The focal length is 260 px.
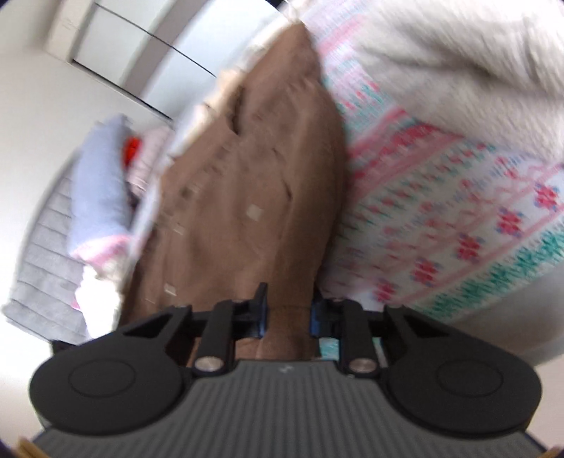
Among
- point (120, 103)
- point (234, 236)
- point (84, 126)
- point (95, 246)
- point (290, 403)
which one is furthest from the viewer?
point (120, 103)

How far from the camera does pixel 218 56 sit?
1963 mm

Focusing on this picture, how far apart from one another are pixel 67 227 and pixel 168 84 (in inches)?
67.03

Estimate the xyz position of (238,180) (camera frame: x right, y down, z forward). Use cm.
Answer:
(-6.2, -6.3, 33.3)

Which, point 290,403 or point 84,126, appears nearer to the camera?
point 290,403

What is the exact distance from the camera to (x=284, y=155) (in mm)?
277

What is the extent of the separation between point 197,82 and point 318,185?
2.594 metres

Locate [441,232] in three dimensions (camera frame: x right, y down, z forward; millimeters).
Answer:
(93, 2, 137)

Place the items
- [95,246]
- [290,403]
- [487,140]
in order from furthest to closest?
[95,246] > [487,140] > [290,403]

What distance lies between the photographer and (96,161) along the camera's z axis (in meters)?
1.155

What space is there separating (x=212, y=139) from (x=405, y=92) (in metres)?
0.426

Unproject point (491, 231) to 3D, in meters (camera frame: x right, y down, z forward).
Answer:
(0.114, 0.002, 0.112)

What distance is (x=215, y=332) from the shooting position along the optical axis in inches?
2.90

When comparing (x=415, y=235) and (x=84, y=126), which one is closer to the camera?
(x=415, y=235)

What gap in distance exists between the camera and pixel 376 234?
17.3 cm

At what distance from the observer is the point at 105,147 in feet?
3.856

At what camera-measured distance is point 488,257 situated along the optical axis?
110 mm

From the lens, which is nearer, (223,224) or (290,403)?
(290,403)

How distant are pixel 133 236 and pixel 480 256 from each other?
1.235 m

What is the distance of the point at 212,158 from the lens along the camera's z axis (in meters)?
0.468

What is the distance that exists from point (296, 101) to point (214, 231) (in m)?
0.192

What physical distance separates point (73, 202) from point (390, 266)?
65.99 inches

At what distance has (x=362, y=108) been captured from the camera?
0.226 metres
